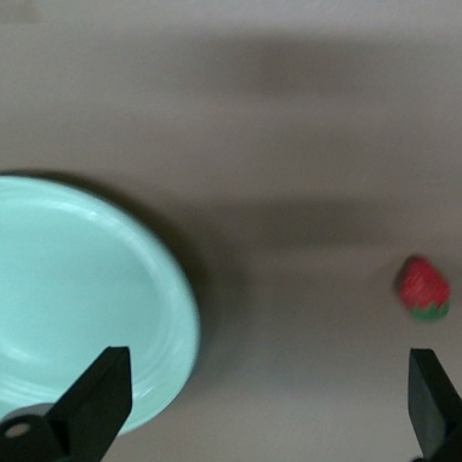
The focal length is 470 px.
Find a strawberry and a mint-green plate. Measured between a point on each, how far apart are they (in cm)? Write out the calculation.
Strawberry: pixel (425, 290), depth ≈ 29.6 cm
Mint-green plate: pixel (34, 277), depth ≈ 30.2 cm
Gap in the image plane ≈ 25.1 cm
Depth gap = 30.2 − 29.6 = 0.6 cm
Distance = √(gap in the image plane² + depth gap²) = √(25.1² + 0.6²) = 25.1 cm
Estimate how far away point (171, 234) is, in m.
0.297
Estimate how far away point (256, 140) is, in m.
0.275
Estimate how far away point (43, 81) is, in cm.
26.1
